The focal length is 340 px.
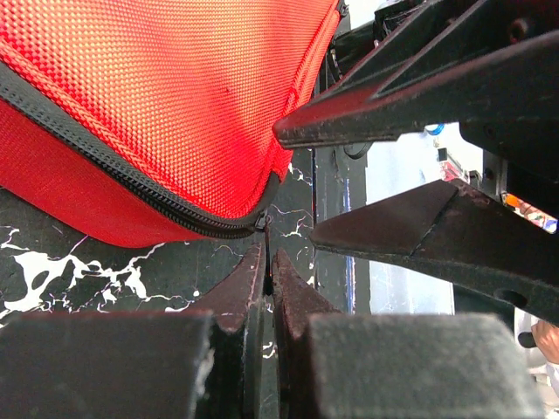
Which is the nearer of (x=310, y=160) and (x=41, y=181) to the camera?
(x=41, y=181)

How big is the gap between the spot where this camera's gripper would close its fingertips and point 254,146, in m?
0.05

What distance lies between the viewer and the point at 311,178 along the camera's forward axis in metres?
0.36

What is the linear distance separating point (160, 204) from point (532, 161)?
129mm

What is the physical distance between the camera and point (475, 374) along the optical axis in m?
0.03

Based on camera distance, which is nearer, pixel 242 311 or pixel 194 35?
pixel 242 311

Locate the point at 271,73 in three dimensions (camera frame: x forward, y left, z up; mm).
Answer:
(179, 1, 72)

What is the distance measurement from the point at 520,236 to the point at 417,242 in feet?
0.11

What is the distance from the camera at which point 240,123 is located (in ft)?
0.50

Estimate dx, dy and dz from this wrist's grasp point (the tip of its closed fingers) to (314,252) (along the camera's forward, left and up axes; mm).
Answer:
(203, -44, -23)

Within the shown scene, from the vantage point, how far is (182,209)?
116 millimetres

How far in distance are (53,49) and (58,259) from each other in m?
0.12

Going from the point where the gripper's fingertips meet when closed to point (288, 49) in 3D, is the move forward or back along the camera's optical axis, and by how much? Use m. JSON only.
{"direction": "forward", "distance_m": 0.048}

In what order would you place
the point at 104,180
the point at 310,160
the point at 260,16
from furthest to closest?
the point at 310,160, the point at 260,16, the point at 104,180

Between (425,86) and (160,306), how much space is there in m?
0.19

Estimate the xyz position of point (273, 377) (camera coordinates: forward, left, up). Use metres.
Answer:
(0.284, -0.001, -0.139)

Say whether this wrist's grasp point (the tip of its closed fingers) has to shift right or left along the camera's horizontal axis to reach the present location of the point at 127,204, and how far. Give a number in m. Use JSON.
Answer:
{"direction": "left", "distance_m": 0.050}

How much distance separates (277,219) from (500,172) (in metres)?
0.19

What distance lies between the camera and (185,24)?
0.13 meters

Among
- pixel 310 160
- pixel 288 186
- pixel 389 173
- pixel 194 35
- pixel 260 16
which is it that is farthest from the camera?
pixel 389 173

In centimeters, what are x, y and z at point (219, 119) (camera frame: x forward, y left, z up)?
(13.9, 2.2, 3.8)

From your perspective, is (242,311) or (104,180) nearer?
(242,311)

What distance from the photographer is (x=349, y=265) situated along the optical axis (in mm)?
403

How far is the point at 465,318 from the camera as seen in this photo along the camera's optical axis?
0.112ft

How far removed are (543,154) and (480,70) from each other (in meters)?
0.06

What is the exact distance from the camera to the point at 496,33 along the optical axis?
0.10 metres

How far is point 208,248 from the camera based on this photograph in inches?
9.68
